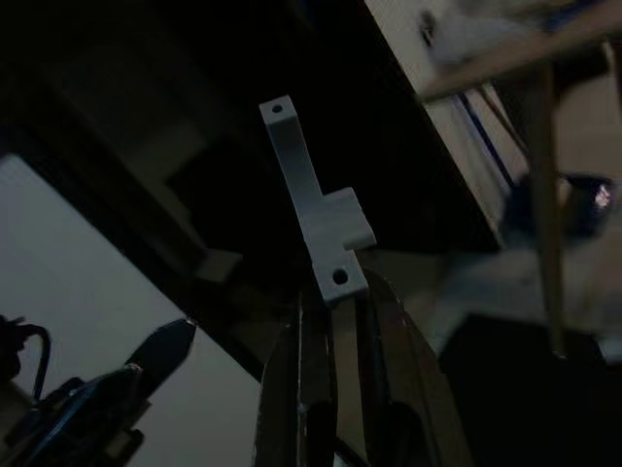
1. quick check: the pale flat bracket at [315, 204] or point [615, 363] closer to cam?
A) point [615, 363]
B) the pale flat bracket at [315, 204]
B) the pale flat bracket at [315, 204]
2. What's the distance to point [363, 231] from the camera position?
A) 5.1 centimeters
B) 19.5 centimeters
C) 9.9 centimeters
C) 9.9 centimeters
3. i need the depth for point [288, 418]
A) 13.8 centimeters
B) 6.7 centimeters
B) 6.7 centimeters
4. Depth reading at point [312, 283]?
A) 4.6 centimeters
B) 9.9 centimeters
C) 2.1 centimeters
B) 9.9 centimeters
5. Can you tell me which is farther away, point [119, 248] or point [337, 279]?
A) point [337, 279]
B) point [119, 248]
B) point [119, 248]
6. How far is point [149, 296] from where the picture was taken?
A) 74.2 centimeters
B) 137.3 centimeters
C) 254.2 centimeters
A) 74.2 centimeters
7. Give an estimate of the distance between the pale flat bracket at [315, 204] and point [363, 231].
1.6 centimeters
